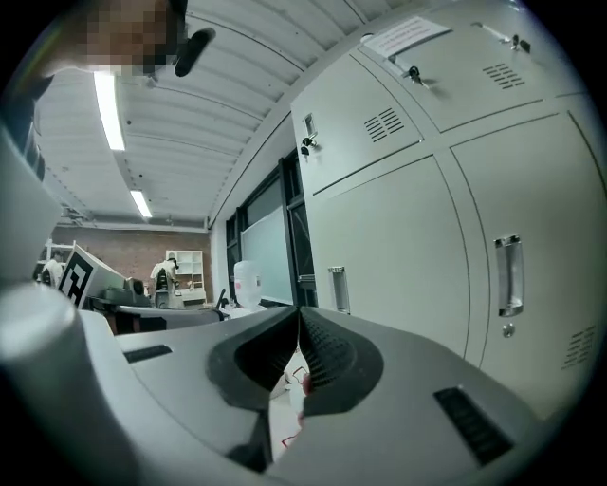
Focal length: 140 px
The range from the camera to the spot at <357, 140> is 0.26 m.
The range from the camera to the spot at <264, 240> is 2.16 m.
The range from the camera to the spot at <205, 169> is 1.96 m.
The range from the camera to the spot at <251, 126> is 1.45 m.
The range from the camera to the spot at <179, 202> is 2.60 m.
